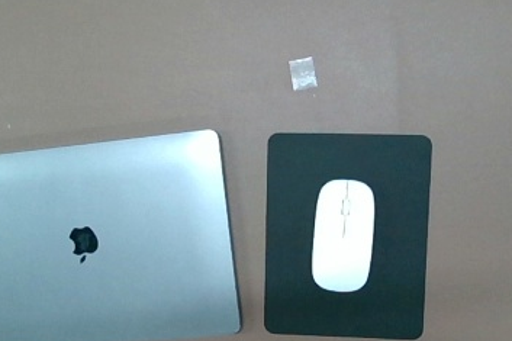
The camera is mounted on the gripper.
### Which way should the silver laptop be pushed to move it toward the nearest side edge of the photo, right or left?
left

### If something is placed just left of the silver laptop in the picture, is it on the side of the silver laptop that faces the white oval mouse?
no

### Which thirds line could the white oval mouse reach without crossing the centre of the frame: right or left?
right

